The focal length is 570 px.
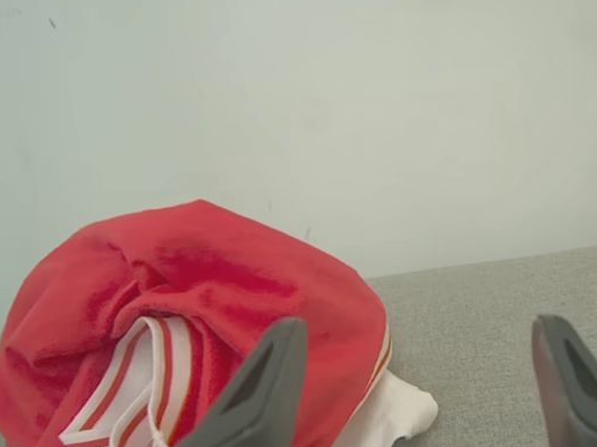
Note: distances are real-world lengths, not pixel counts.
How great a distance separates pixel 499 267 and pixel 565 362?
0.380 metres

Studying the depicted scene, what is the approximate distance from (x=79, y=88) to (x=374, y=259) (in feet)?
1.137

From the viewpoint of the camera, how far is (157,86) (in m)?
0.653

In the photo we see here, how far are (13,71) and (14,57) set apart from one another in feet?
0.045

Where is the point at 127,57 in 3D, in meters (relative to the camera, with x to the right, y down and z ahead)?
(-0.161, -0.161, 0.649)

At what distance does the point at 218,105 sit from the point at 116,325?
0.415 meters

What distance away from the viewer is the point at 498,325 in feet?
1.157

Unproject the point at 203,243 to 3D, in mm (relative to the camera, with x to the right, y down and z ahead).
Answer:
(-39, 9, 262)

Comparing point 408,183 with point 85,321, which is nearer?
point 85,321

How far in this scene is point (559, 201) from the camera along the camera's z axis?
59.3 centimetres

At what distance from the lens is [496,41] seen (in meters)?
0.564

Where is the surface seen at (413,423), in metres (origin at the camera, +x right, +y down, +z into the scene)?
(0.053, 0.095, 0.260)

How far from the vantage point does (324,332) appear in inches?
10.22

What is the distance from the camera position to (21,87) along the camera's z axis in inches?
26.85

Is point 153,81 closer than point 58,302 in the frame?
No

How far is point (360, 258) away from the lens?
0.663 m

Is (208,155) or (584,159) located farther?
(208,155)

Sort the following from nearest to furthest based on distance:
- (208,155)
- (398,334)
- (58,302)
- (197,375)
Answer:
(197,375) → (58,302) → (398,334) → (208,155)

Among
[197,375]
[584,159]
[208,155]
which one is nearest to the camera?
[197,375]

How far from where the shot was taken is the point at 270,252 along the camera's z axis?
26.7cm

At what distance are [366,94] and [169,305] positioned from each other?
16.35 inches

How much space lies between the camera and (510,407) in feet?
0.892

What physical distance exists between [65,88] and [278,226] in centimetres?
24.9
